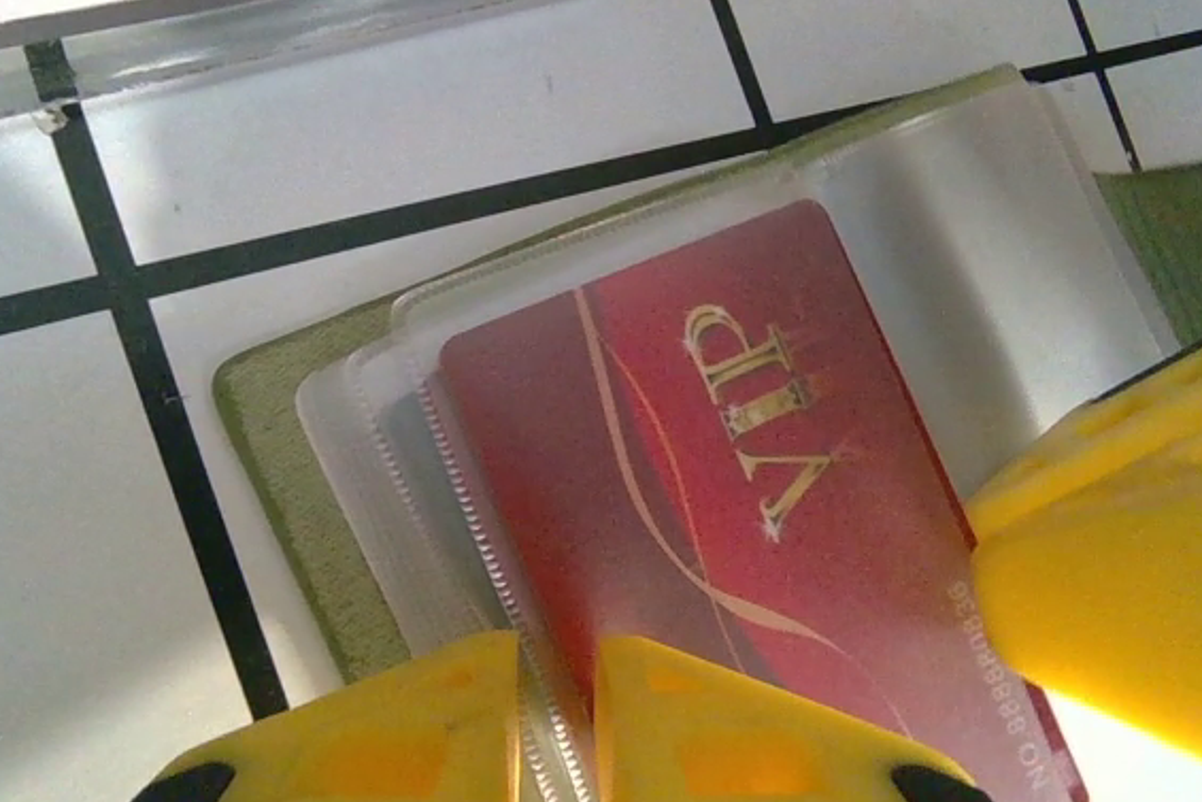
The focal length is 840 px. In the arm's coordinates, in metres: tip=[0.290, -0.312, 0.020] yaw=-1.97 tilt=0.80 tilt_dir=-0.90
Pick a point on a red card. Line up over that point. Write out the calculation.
Red card: at (762, 496)
Where the gripper would land: (556, 676)
Offset right in the image ≈ 0.023 m
Offset up in the image ≈ 0.020 m
Image right, in the arm's axes = (cos(yaw), sin(yaw)) = (cos(-1.97), sin(-1.97)) = (-0.389, -0.921)
Image up, in the arm's axes = (-sin(yaw), cos(yaw)) = (0.921, -0.389)
Move = offset right · image right + offset up · image up = 0.023 · (-0.389, -0.921) + 0.020 · (0.921, -0.389) = (0.009, -0.029) m
Goal = tip + move = (0.290, -0.312) + (0.009, -0.029) = (0.299, -0.341) m
Distance to move = √(0.009² + (-0.029)²) = 0.030 m
Lined up already (within 0.02 m)? 0.030 ≥ 0.02, so no
